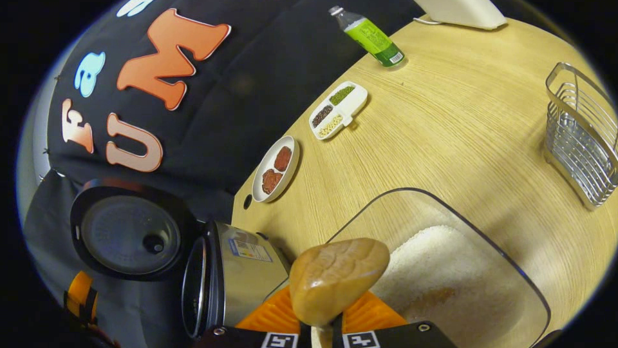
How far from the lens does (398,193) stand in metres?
0.250

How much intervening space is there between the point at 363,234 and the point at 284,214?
0.236m

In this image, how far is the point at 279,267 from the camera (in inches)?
10.59

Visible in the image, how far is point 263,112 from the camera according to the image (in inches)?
26.82

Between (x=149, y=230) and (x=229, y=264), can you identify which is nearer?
(x=229, y=264)

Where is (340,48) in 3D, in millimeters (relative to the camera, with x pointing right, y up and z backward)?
(97, 470, -546)

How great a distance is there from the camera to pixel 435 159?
0.743 feet

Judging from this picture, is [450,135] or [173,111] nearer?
[450,135]

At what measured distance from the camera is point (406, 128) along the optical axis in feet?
0.951

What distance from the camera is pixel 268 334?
0.201 ft

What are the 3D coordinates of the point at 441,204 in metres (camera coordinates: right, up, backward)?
(0.149, -0.037, -0.195)

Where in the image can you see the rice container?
(510, 272)

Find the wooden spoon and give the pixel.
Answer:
[337, 280]

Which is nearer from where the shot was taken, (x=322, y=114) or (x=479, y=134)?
(x=479, y=134)

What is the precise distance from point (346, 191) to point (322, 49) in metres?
0.530

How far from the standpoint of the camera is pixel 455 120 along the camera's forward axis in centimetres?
22.0

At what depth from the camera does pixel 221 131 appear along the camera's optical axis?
2.294 feet

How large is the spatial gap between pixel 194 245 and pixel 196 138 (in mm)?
544

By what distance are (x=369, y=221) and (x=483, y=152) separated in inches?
7.18
